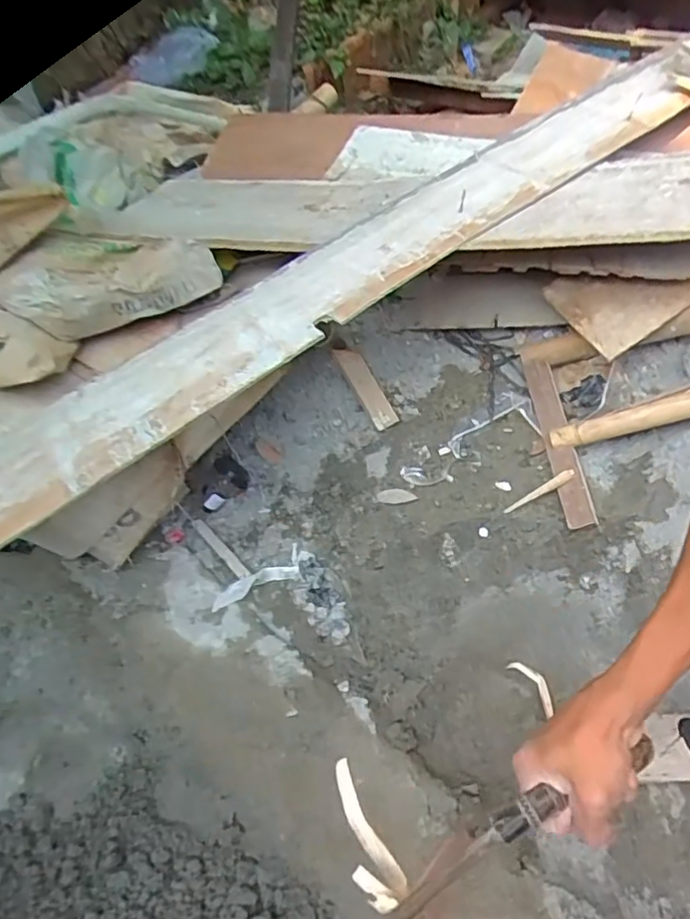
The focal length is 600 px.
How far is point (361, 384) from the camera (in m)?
1.43
